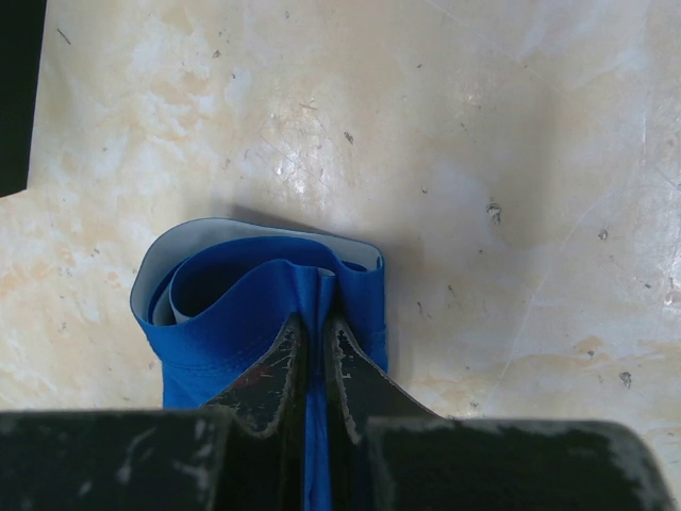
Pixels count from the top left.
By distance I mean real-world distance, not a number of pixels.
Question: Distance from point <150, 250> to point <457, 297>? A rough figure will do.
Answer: ~0.10 meters.

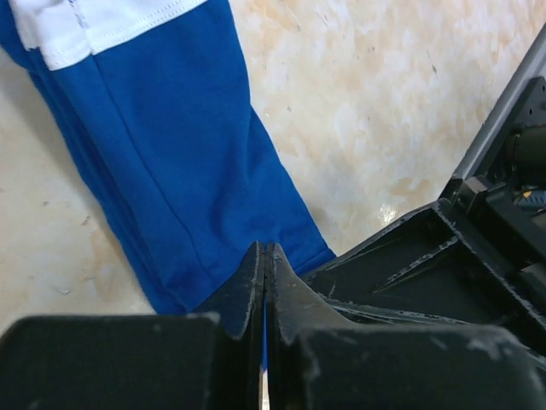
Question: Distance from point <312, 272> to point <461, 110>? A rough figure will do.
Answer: ~0.24 meters.

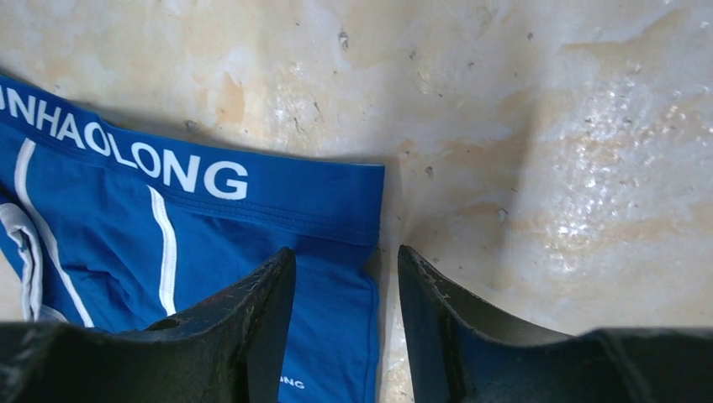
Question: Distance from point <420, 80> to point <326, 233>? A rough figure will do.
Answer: ~0.07 meters.

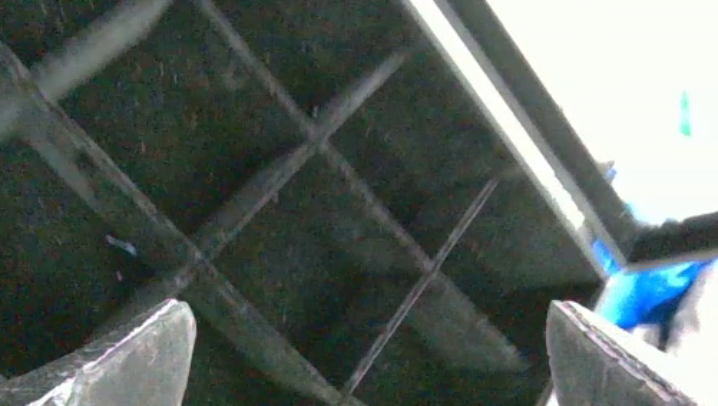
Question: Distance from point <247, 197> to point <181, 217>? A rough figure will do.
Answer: ~0.04 meters.

